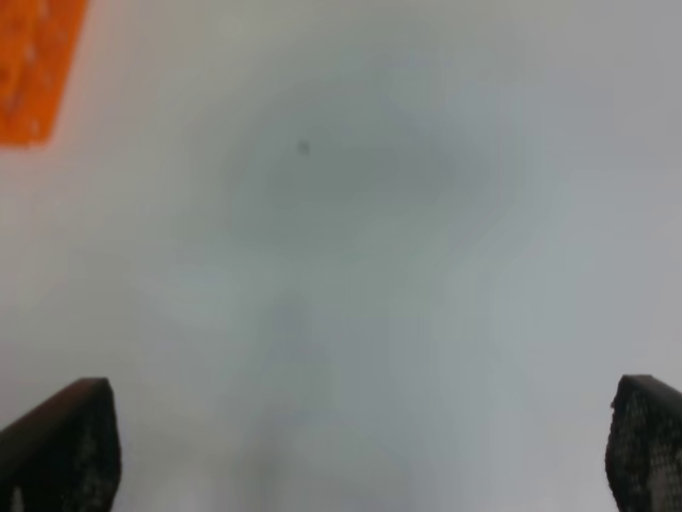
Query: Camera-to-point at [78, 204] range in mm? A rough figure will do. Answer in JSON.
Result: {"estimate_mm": 399}
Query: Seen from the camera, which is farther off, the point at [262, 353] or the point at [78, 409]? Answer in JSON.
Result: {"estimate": "point at [262, 353]"}
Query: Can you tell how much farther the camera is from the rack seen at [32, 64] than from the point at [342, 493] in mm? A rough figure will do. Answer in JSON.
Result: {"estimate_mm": 61}
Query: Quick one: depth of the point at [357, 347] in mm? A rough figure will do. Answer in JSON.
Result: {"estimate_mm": 356}
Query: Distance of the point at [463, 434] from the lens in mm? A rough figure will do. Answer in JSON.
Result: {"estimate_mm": 336}
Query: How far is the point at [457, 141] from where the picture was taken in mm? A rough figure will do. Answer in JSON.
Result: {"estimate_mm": 411}
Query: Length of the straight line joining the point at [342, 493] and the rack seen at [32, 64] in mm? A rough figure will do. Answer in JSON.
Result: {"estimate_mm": 303}
